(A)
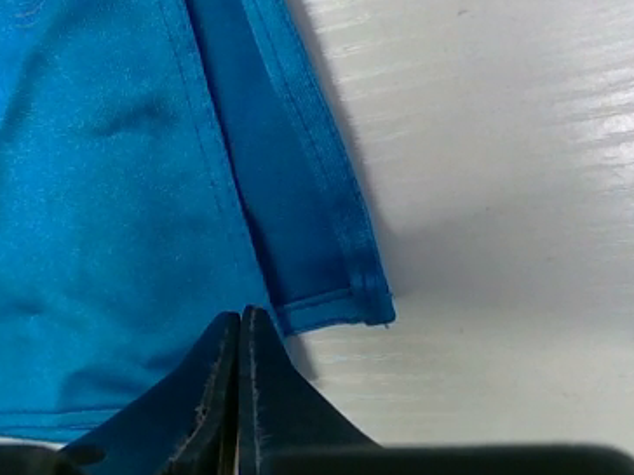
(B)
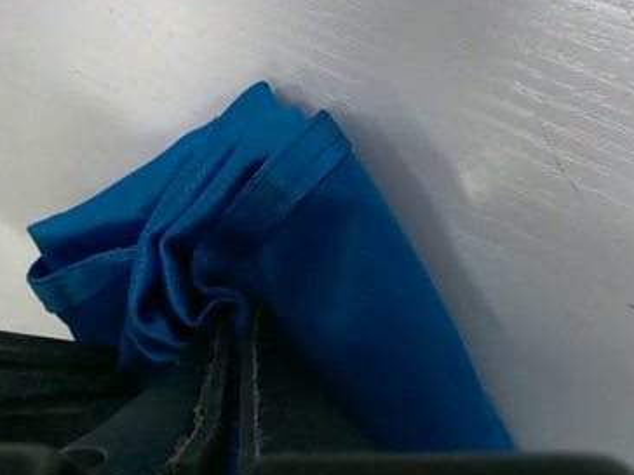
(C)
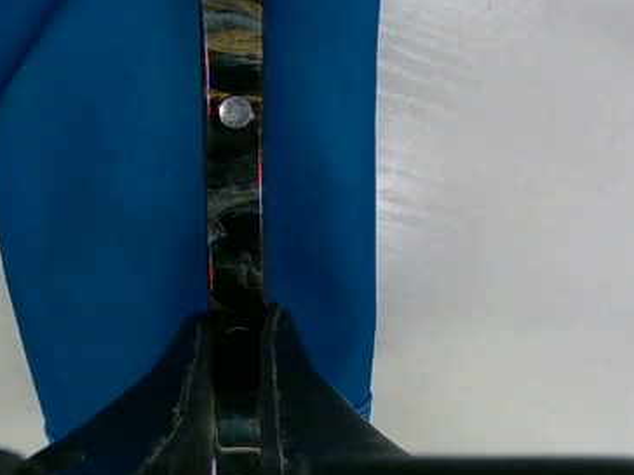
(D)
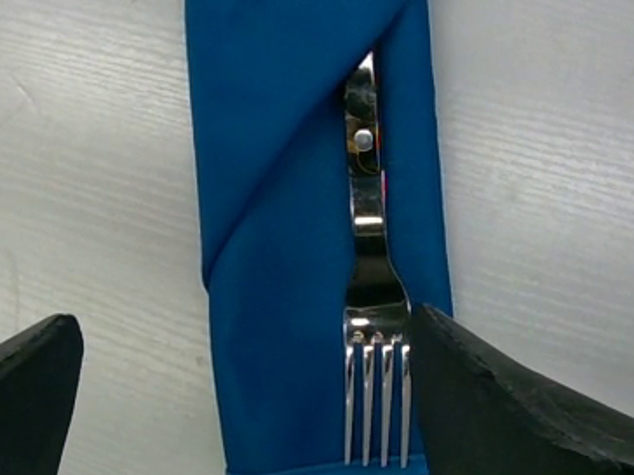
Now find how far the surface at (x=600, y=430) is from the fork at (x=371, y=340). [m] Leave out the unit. 0.156
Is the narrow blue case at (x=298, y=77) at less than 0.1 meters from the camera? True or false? False
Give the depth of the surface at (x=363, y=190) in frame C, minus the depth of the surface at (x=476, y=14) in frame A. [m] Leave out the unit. 0.031
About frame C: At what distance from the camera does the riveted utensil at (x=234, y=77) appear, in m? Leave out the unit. 0.120
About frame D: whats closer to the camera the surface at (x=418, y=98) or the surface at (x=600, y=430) surface at (x=600, y=430)
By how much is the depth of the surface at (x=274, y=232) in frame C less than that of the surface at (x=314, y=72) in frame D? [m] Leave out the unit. 0.071
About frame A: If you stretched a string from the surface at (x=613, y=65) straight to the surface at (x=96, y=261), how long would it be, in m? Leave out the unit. 0.126
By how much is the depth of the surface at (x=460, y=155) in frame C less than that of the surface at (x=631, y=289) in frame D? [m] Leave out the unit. 0.072
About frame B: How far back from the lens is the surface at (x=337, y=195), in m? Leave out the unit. 0.120
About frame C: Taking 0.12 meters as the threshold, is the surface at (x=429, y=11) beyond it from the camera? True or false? True
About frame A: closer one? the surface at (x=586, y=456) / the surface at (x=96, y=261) surface at (x=586, y=456)
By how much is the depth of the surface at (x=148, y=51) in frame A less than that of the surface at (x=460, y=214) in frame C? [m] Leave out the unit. 0.036
